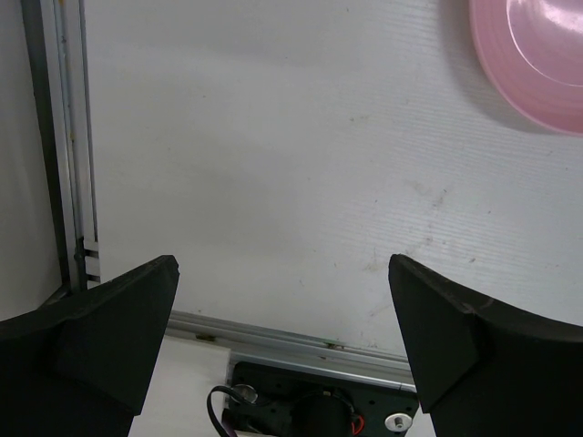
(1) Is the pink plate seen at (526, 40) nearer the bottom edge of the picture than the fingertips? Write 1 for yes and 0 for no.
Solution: 0.
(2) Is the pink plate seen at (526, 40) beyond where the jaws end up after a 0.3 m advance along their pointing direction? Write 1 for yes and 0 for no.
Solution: 0
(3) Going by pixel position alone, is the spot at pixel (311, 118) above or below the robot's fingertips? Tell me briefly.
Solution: The spot at pixel (311, 118) appears above the robot's fingertips in the picture.
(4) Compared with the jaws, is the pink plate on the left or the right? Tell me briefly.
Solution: The pink plate is positioned to the gripper's right.
